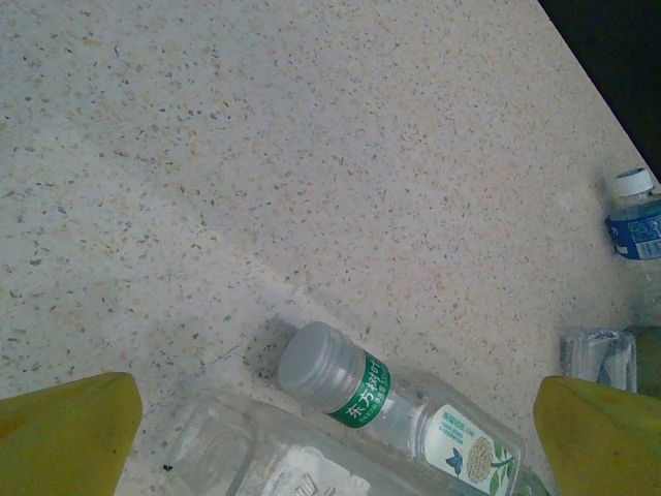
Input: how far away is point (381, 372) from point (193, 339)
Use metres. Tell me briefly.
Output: Roughly 0.101m in a straight line.
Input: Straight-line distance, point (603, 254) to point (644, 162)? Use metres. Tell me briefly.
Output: roughly 0.180m
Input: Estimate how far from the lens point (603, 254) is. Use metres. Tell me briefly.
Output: About 0.440m from the camera.
